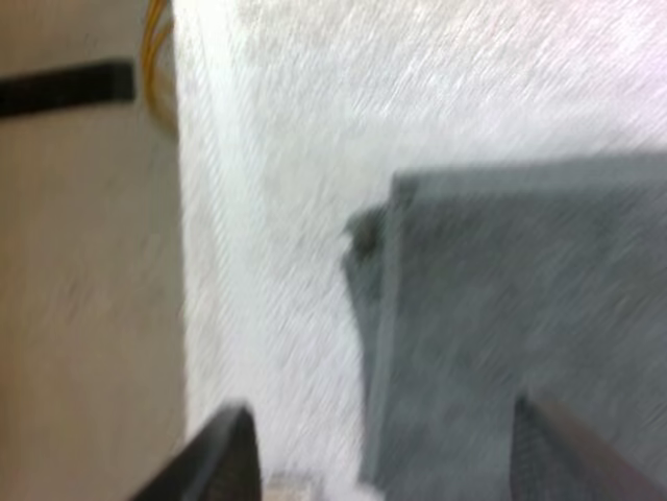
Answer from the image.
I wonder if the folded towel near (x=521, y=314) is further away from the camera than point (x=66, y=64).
Nope
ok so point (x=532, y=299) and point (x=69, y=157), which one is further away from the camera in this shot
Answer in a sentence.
Point (x=69, y=157) is further.
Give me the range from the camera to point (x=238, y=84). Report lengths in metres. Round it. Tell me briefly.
0.32 m.
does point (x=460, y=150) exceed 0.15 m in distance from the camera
Yep
